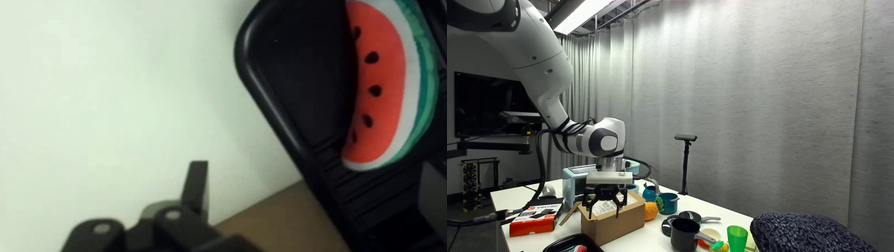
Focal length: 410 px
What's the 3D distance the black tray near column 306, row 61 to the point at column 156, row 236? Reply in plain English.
217 millimetres
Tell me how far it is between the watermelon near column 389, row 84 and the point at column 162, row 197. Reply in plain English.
I get 191 millimetres.
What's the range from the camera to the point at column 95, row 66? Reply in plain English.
298 millimetres.
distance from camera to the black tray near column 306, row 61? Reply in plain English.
Close to 299 millimetres.
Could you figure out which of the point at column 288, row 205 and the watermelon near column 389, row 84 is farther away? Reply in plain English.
The point at column 288, row 205 is more distant.
